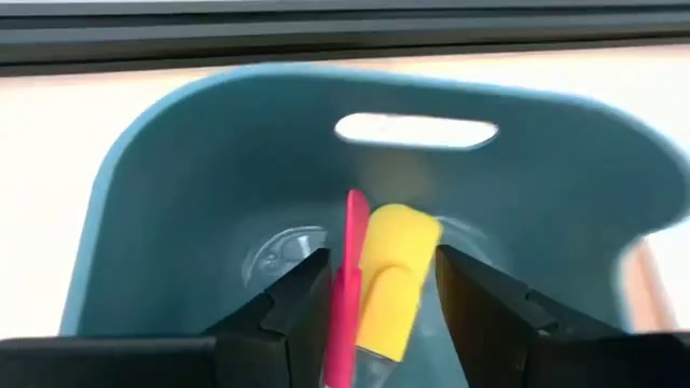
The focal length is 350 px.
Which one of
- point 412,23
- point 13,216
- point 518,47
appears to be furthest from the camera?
point 518,47

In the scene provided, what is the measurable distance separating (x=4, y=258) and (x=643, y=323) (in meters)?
0.268

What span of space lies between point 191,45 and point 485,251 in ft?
0.517

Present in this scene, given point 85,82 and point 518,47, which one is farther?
point 518,47

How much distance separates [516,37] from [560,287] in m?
0.135

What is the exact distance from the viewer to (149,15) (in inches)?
5.80

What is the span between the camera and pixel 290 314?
6.5cm

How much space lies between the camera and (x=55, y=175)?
13.8cm

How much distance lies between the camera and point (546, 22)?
0.621ft

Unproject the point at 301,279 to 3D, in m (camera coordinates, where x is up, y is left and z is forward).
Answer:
(-0.019, 0.011, 0.080)

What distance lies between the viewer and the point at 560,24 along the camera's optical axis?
19.2cm

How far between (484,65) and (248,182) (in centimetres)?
14.7

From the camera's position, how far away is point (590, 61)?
20.9 centimetres

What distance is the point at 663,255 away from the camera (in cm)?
16.4

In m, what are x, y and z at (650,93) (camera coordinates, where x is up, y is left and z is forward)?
(0.063, -0.182, 0.208)

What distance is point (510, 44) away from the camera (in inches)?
7.74

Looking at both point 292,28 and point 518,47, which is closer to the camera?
point 292,28
